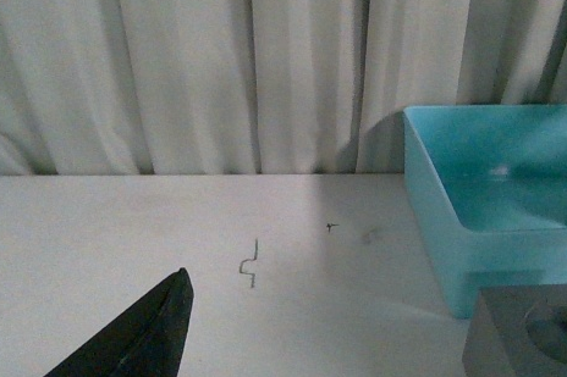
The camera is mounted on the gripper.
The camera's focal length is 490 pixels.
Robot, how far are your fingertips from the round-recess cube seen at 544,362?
9.3 inches

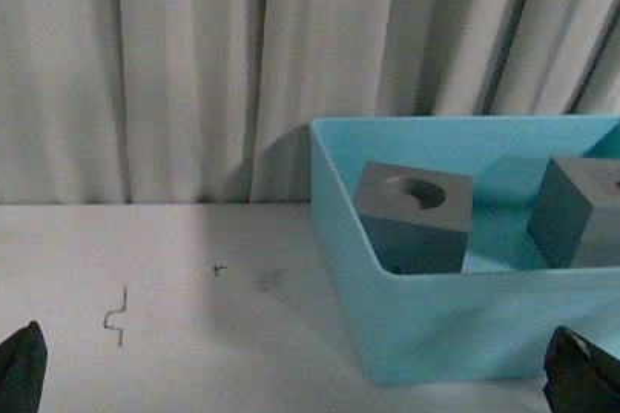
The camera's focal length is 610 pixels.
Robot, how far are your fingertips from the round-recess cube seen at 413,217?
14.9 inches

